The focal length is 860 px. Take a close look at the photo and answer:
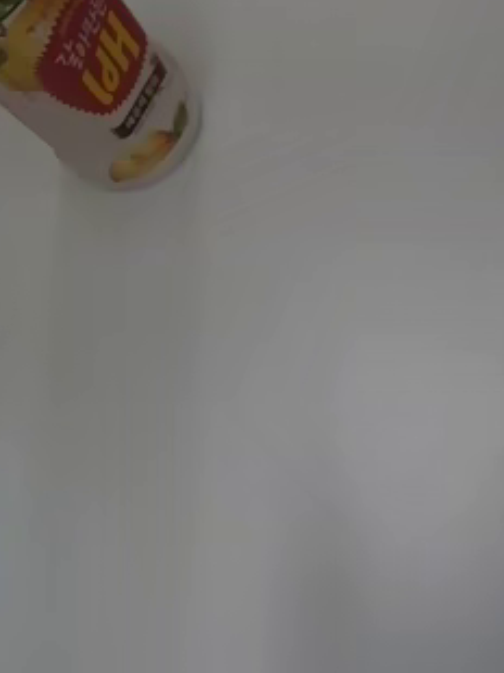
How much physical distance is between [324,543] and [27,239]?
0.641ft

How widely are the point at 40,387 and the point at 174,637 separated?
12.2cm

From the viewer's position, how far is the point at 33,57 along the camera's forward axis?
29.0cm

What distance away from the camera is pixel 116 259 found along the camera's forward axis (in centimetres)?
38.9

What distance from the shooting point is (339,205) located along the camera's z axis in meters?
0.36

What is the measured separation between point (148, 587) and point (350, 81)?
23.0 cm

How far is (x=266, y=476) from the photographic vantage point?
349 mm

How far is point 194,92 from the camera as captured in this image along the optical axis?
39.2cm

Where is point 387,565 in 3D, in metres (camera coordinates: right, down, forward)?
(0.052, 0.086, 0.328)

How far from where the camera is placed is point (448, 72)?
0.36m

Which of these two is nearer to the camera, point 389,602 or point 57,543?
point 389,602

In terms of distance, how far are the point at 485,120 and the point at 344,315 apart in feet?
0.34

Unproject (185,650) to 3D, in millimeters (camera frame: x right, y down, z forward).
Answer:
(-25, 122, 346)

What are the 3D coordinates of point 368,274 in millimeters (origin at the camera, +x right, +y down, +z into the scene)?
(48, -26, 352)

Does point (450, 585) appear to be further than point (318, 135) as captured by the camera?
No

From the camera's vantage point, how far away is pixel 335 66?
37.4 cm

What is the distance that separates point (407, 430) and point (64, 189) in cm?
19.6

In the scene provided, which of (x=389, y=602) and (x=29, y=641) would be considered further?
(x=29, y=641)

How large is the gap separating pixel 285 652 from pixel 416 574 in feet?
0.19

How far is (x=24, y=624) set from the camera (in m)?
0.37

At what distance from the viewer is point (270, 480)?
1.141 ft
